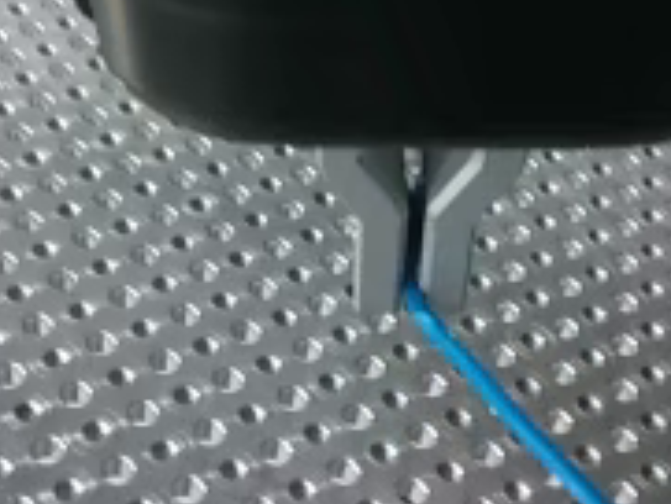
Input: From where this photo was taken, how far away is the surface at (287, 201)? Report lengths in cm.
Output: 40.3 cm
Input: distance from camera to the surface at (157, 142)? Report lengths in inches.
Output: 16.2 in
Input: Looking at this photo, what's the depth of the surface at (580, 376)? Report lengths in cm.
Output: 36.8 cm
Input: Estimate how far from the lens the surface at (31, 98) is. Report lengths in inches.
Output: 16.4 in
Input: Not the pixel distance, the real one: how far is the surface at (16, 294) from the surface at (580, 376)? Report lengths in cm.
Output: 18.2 cm
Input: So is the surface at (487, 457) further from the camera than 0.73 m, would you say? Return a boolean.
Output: False
